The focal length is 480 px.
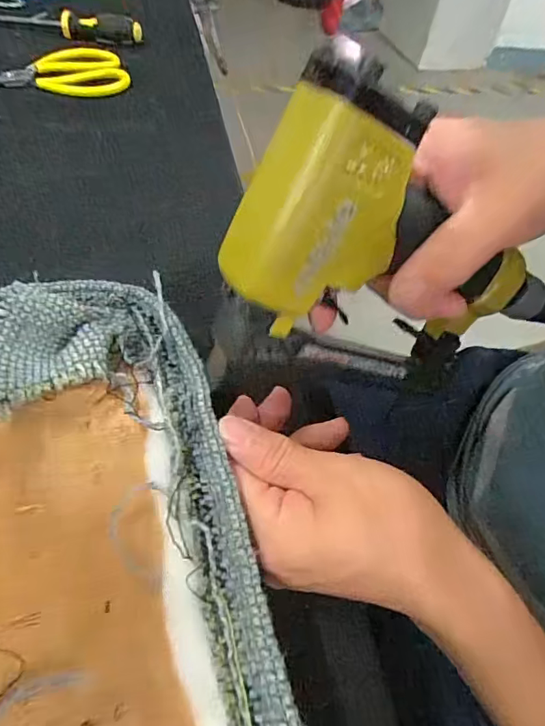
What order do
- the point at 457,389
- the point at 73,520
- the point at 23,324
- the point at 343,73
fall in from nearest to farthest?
1. the point at 343,73
2. the point at 73,520
3. the point at 23,324
4. the point at 457,389

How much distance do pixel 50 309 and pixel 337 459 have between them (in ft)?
0.529

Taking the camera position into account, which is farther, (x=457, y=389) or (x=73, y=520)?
(x=457, y=389)

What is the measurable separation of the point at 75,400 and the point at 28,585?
3.50 inches

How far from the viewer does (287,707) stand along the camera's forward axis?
0.169 metres

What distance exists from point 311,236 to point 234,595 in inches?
5.80

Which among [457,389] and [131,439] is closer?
[131,439]

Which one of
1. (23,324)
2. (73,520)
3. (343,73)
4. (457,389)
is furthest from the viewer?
(457,389)

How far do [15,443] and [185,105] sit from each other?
64.9 centimetres

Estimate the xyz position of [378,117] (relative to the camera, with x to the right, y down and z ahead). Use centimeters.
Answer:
(3.6, -8.5, 17.1)

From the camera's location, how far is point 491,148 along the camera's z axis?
0.736ft

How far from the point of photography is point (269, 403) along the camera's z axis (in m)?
0.277

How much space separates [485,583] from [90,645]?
169mm

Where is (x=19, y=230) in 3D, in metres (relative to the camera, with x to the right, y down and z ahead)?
(-0.341, -0.178, 0.627)

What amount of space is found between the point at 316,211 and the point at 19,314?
150mm

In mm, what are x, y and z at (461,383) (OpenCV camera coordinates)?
(165, 18, 437)

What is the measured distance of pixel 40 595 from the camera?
0.185m

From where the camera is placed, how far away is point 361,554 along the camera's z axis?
0.206 meters

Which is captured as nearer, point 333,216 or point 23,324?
point 333,216

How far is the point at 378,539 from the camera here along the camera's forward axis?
0.681 ft

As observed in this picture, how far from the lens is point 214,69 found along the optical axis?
1.158 metres

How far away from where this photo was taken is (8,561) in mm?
190

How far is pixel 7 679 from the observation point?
16.5 cm
